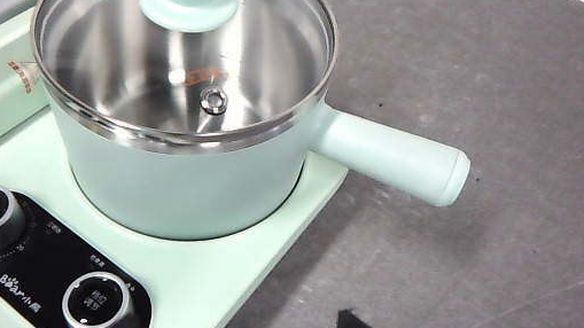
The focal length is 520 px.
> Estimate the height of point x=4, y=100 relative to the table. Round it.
Its height is 8 cm.
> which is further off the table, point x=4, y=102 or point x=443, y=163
Point x=443, y=163 is higher.
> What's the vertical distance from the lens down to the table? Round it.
It's 32 cm up.
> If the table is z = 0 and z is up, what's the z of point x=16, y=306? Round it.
Its height is 6 cm.
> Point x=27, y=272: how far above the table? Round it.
Its height is 6 cm.
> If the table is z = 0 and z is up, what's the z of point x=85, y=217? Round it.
It's 6 cm up.
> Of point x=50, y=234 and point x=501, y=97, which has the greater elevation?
It's point x=50, y=234.
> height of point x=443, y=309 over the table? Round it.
It's 0 cm up.
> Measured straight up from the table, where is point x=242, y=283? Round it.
It's 6 cm up.
